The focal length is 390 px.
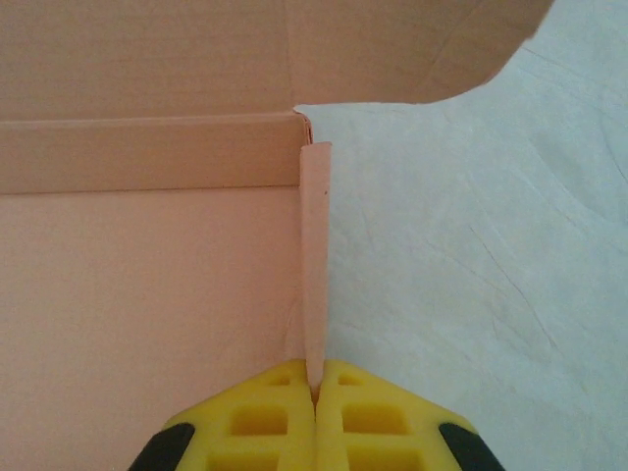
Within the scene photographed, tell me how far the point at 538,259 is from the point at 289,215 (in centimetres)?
9.9

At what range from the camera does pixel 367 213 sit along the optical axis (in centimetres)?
15.1

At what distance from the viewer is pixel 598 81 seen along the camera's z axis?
0.16 m

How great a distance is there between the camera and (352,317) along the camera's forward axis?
14.5cm

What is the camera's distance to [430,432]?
0.06 meters

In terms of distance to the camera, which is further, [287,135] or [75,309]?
[75,309]

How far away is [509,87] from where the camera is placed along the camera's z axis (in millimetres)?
162

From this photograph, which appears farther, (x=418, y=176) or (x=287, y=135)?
(x=418, y=176)

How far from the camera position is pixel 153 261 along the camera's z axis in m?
0.14

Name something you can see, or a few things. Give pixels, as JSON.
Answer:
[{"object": "paper box", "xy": [315, 266]}]

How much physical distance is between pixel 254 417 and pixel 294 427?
0.01 metres

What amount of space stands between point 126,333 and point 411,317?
105 mm

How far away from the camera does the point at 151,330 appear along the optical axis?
0.454ft

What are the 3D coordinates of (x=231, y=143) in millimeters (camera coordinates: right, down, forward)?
(-25, -29, 121)

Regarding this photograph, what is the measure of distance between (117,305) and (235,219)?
53mm

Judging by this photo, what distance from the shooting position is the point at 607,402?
5.65 inches

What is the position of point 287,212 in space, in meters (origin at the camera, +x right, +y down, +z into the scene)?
(-0.008, -0.009, 0.146)

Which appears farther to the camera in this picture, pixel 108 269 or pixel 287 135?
pixel 108 269
